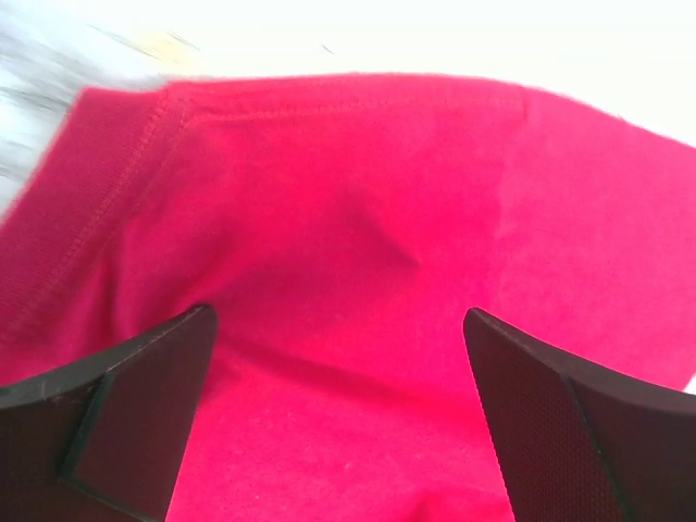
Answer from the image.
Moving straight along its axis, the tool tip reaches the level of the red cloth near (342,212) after 2.6 centimeters.
